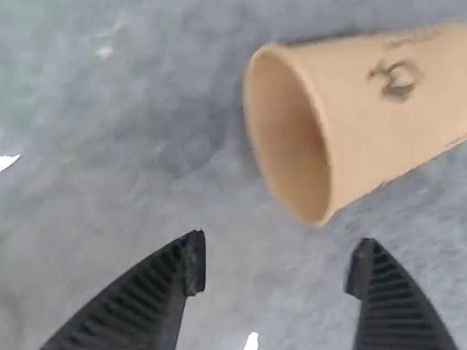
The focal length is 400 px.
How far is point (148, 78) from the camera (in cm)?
18.8
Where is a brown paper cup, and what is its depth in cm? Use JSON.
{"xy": [346, 113], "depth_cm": 13.2}
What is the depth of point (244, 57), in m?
0.195
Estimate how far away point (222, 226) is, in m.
0.219
